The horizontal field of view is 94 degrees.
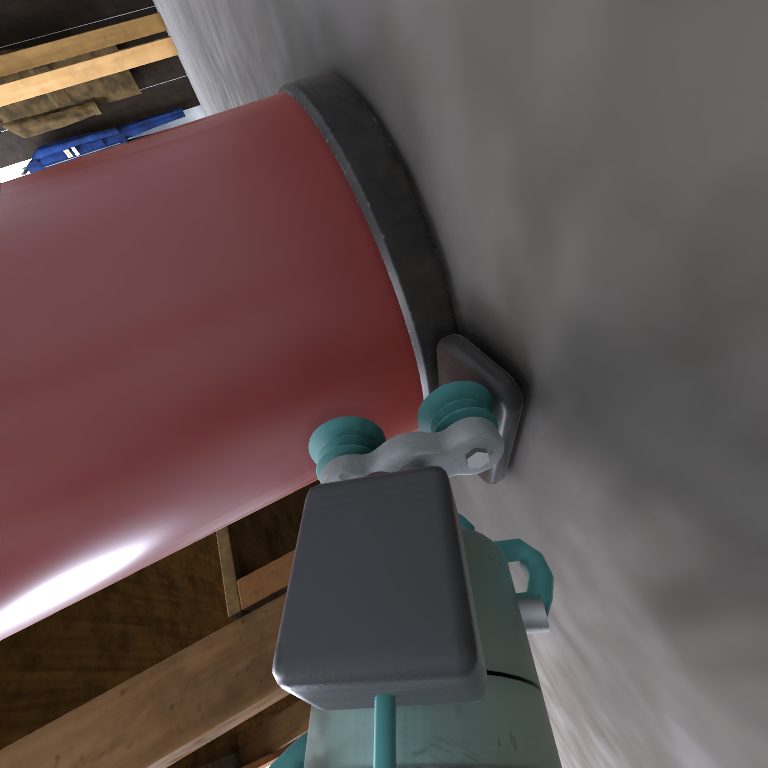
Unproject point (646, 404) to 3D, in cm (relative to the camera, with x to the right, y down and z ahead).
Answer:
(7.0, 0.5, 9.5)

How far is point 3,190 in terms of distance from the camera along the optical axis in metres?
0.16

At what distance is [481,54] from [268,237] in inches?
3.84

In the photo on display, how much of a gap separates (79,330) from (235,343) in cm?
5.7

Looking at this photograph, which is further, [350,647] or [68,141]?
[68,141]

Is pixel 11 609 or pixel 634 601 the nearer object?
pixel 634 601

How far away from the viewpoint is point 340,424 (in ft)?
0.47

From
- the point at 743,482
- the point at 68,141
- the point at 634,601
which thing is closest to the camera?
the point at 743,482

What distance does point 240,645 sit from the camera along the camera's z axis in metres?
0.43

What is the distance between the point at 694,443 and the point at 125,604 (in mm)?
1487

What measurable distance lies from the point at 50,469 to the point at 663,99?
0.723ft

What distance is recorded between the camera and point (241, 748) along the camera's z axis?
48.05 inches

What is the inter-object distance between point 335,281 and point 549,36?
10.4 cm

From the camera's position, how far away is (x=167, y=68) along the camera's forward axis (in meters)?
2.86

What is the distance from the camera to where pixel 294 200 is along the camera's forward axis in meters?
0.15

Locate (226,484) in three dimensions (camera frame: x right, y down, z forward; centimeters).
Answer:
(-8.1, 5.1, 18.2)

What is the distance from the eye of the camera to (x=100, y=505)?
159 mm

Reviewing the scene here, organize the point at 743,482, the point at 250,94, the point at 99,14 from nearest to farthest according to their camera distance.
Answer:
the point at 743,482
the point at 250,94
the point at 99,14

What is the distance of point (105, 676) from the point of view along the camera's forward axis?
3.045 ft

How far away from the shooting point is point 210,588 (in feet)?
5.17

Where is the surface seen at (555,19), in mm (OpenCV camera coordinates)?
(35, -75, 74)

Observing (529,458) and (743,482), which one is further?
(529,458)

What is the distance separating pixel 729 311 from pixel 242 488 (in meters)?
0.20
